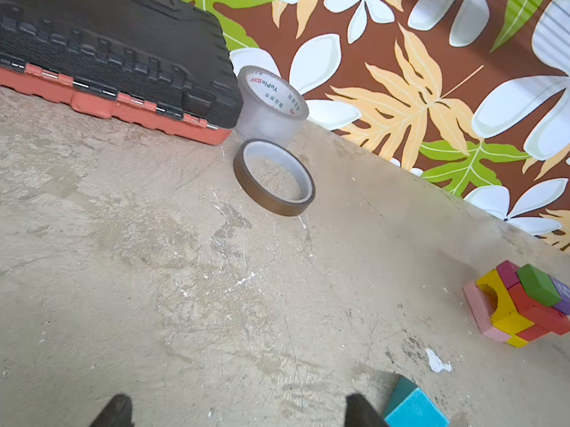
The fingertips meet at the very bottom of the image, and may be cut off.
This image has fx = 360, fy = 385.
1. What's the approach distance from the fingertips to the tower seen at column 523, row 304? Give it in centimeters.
21.9
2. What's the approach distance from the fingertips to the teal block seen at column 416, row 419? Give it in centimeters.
9.9
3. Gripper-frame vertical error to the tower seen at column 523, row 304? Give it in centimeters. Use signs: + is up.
-15.0
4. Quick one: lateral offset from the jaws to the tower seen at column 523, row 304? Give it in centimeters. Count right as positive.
29.3
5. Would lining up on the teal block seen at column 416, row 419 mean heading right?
Yes.
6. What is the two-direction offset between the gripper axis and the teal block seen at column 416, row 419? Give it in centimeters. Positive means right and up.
[12.7, -14.4]
